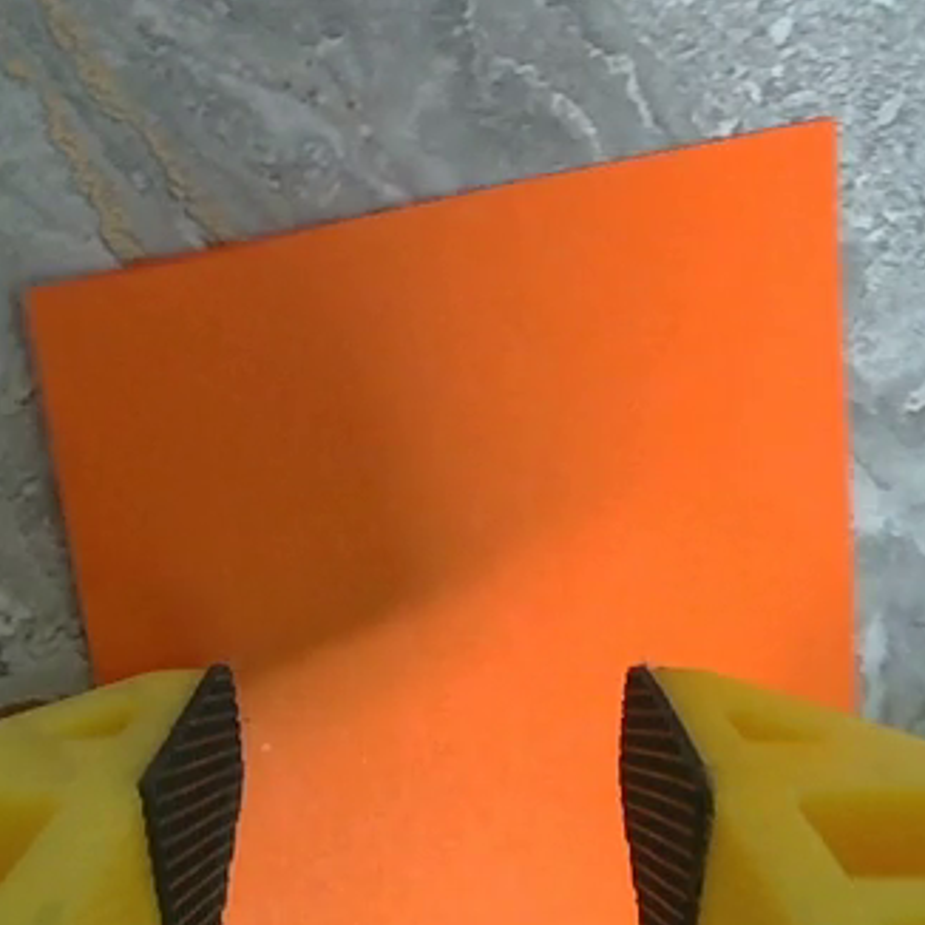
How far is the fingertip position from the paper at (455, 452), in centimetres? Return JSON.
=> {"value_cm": 2.5}
